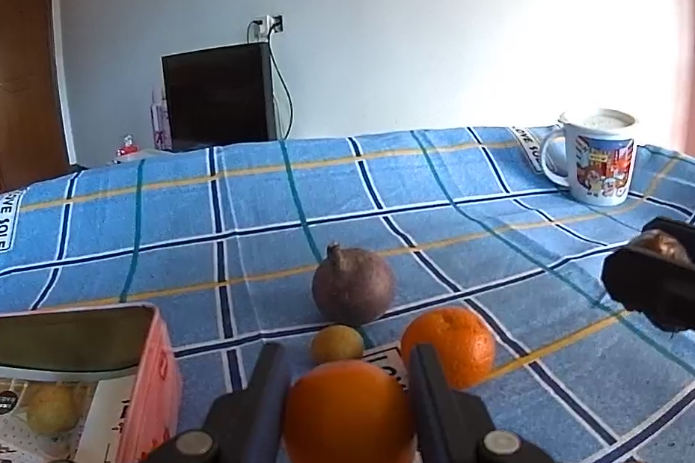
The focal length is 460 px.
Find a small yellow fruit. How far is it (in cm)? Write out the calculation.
Pixel: (337, 345)
Opposite edges: (310, 346), (363, 339)
Size in pixels = √((363 - 310)² + (346 - 339)²) = 53 px
Real size ≈ 2.8 cm
Depth = focal length · real size / size in pixels = 460 · 2.8 / 53 = 24.3 cm
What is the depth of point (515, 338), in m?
0.255
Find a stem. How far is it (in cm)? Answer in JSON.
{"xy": [335, 254], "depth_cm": 25.7}
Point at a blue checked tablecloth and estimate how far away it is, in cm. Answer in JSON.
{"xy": [287, 209], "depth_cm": 42.9}
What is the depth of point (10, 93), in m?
3.148
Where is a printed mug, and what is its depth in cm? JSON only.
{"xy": [598, 156], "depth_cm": 43.6}
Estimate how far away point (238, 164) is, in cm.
45.7
